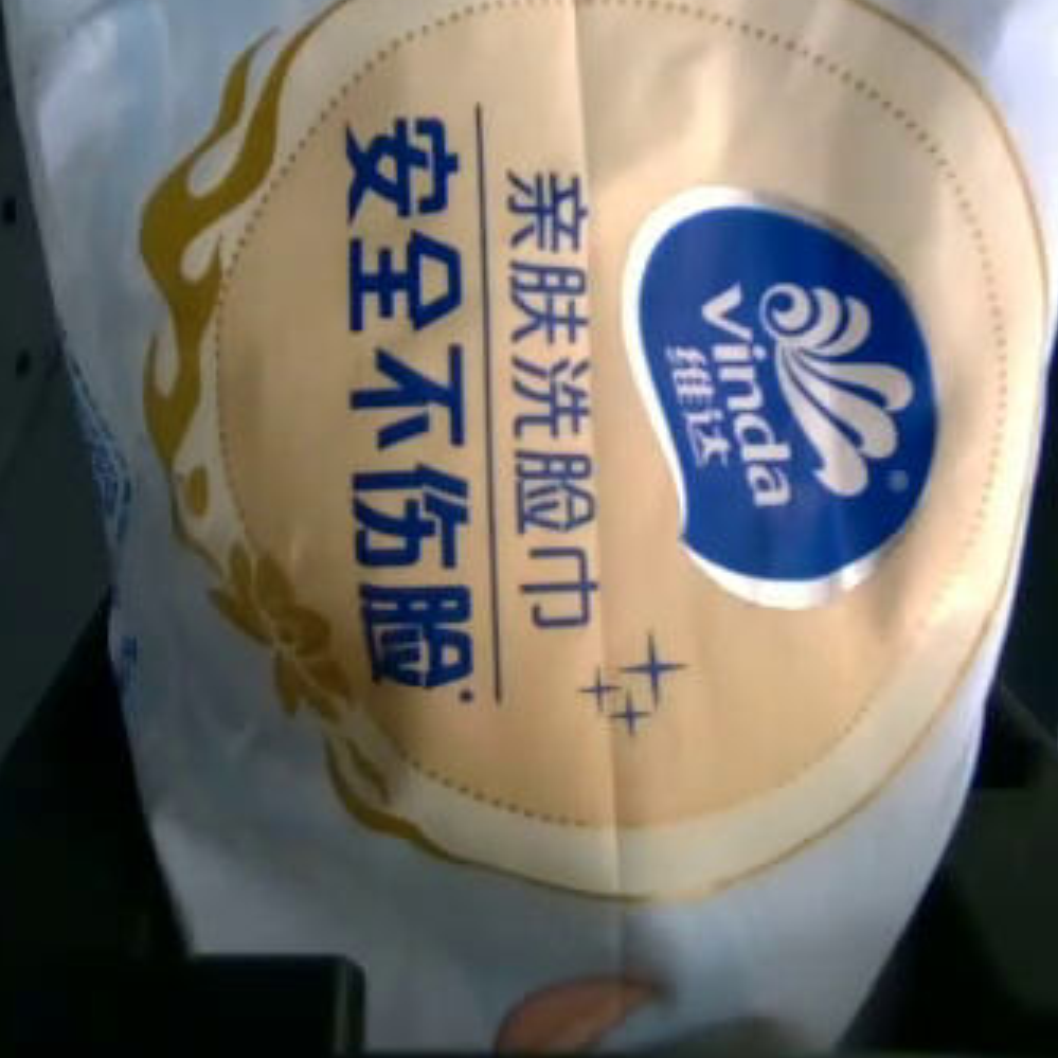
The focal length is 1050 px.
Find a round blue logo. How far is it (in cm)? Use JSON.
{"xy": [779, 354], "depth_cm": 7.0}
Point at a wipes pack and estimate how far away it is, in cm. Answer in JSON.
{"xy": [560, 214], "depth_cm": 6.9}
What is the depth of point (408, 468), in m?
0.071
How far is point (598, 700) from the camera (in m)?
0.072
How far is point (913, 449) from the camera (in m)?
0.071
